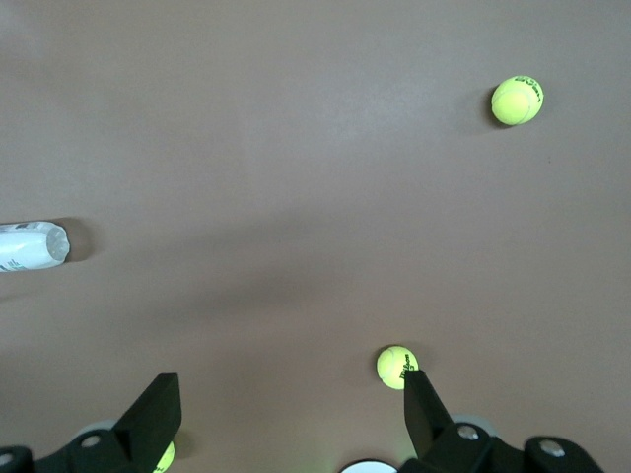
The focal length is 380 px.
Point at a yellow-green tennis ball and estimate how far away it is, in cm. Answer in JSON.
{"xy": [518, 98], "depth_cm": 53.0}
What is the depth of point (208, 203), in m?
0.62
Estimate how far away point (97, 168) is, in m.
0.61
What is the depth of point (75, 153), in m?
0.61
